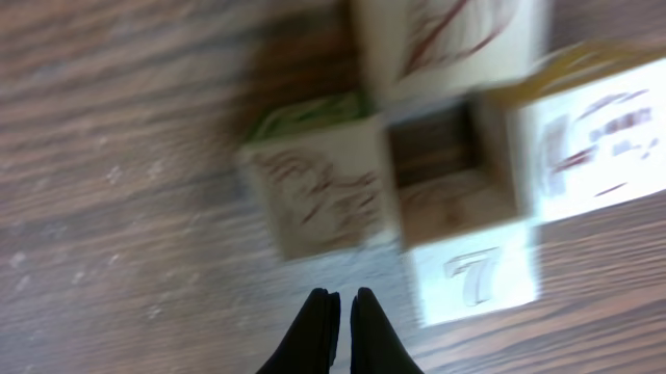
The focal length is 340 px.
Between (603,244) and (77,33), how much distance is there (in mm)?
173

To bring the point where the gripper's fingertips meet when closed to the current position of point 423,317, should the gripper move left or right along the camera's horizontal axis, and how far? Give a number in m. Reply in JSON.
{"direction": "right", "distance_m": 0.025}

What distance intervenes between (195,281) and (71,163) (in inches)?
2.15

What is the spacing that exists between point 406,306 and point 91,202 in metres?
0.115

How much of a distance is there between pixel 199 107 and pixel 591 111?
3.65 inches

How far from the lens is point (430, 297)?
0.086 m

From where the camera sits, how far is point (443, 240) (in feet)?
0.262

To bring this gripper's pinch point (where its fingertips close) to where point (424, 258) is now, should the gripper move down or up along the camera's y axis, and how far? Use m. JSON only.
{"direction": "up", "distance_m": 0.017}

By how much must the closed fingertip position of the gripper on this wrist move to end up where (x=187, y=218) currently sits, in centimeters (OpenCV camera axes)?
(-4.7, -2.4, 1.5)

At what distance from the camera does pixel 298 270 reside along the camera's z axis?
0.120m

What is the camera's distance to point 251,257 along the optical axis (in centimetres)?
11.8

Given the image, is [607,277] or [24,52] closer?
[24,52]

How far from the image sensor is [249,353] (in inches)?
5.52

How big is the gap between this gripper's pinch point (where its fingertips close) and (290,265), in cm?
2.9

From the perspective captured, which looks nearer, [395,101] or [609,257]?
[395,101]

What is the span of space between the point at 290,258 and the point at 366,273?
49mm

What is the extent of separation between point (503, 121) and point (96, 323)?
0.518 ft

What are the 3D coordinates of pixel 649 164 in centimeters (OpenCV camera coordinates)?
(6.7, -0.5, 7.1)

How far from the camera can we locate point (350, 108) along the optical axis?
77 mm

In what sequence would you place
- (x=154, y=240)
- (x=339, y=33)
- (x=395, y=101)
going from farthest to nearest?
(x=154, y=240) → (x=339, y=33) → (x=395, y=101)

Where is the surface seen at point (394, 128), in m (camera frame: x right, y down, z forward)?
(0.018, -0.017, 0.097)

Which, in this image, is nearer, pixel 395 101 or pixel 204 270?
pixel 395 101

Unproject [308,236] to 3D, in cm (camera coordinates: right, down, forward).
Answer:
(-0.6, 1.1, 7.7)

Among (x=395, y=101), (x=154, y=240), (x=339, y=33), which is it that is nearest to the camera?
(x=395, y=101)

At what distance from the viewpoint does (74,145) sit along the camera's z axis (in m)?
0.098

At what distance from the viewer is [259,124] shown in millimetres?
88

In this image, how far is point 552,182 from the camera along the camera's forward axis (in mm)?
73
